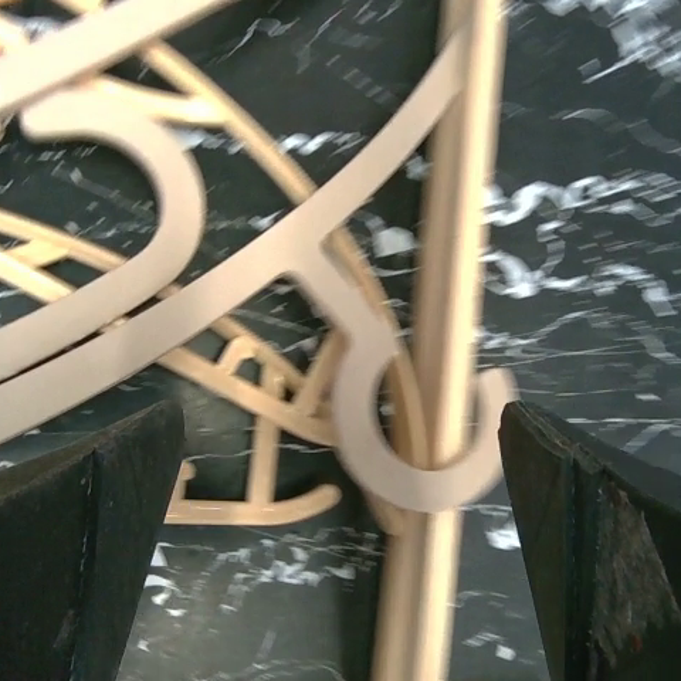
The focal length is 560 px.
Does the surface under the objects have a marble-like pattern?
Yes, it does
How far is the tan hook at (406, 475) displaced sideways from the gripper fingers? (in centimeters)
Right 2.2 cm.
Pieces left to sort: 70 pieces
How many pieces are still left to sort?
70 pieces
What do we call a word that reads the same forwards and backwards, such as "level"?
It is called a palindrome.
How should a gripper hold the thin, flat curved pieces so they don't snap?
Gently, by a thicker section
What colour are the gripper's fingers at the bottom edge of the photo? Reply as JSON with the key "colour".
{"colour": "black"}
What's the approach distance from the fingertips to the tan hook at (406, 475)? (in centimeters)
About 1.4 cm.
